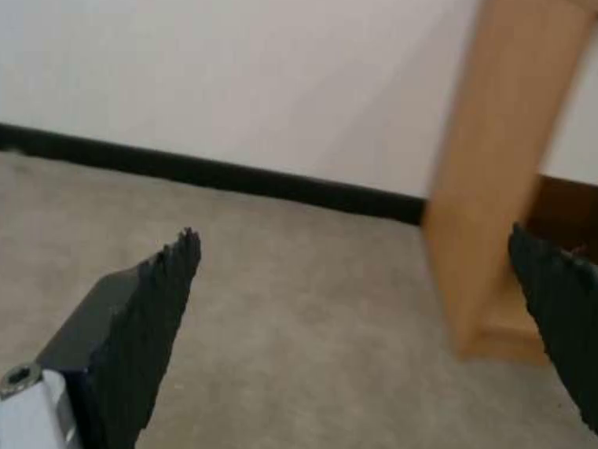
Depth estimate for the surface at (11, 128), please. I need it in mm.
830mm

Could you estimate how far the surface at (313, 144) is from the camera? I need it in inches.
31.3in

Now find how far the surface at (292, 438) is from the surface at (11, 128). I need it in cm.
75.2cm

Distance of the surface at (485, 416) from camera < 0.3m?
no

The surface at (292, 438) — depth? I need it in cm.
50.9cm

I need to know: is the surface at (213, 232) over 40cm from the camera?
yes

